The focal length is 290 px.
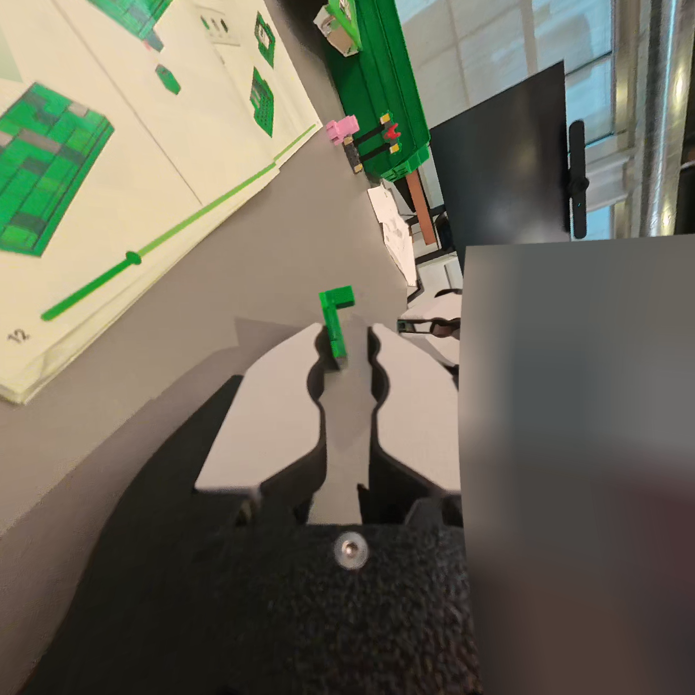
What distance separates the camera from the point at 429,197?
3.82m

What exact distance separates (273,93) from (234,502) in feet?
1.01

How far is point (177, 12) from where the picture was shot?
129mm

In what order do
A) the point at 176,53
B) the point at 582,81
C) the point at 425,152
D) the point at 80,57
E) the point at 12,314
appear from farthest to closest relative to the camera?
the point at 582,81
the point at 425,152
the point at 176,53
the point at 80,57
the point at 12,314

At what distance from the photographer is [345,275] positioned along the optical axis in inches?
11.93

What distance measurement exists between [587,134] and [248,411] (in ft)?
15.94

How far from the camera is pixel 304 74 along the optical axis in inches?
14.07

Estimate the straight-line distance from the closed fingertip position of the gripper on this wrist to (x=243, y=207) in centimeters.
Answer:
9.5

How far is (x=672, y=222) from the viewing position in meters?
2.95

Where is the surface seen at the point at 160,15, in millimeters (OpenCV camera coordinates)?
(-78, -138, 121)

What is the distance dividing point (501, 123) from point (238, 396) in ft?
10.03

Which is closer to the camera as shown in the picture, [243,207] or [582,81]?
[243,207]

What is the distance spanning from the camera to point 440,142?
2394 millimetres

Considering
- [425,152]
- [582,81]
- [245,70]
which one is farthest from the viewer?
[582,81]

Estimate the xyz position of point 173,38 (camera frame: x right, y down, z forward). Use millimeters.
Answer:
(-75, -134, 126)

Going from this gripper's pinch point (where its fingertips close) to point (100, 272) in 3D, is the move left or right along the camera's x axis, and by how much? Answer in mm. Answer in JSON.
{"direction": "left", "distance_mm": 74}

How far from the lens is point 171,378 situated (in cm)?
10.1

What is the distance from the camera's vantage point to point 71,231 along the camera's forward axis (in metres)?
0.08

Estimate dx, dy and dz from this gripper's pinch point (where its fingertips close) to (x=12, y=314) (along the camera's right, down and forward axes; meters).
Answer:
(-0.078, 0.001, -0.076)

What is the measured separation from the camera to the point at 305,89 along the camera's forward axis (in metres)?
0.34

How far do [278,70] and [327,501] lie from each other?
365 mm

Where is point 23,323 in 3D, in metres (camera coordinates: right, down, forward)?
(-0.077, -0.006, 0.069)

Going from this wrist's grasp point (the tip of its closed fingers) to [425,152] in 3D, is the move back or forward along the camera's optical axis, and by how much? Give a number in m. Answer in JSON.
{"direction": "forward", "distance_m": 0.550}

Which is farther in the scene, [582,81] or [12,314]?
[582,81]

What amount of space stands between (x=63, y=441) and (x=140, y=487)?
0.03 meters

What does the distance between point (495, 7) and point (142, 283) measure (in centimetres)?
459.2
